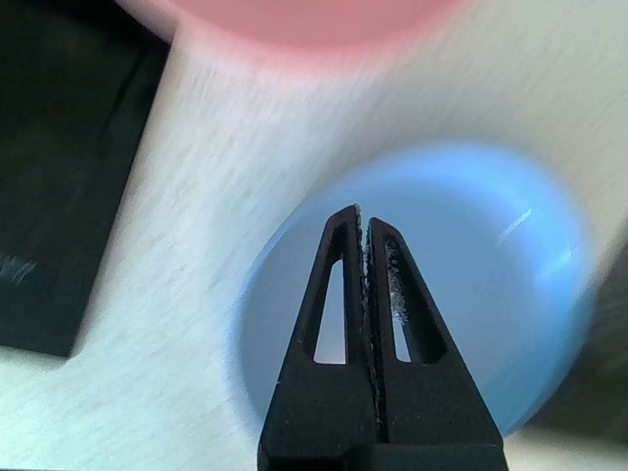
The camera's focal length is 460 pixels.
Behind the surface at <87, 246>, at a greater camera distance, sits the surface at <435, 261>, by 1.9 in.
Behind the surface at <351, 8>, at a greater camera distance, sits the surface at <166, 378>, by 1.5 in.
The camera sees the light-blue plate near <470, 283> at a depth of 10.4 in.
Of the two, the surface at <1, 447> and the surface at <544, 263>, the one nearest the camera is the surface at <1, 447>.
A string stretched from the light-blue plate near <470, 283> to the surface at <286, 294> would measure 4.2 in.
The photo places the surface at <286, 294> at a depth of 9.5 in.
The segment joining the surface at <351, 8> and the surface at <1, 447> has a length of 10.8 in.
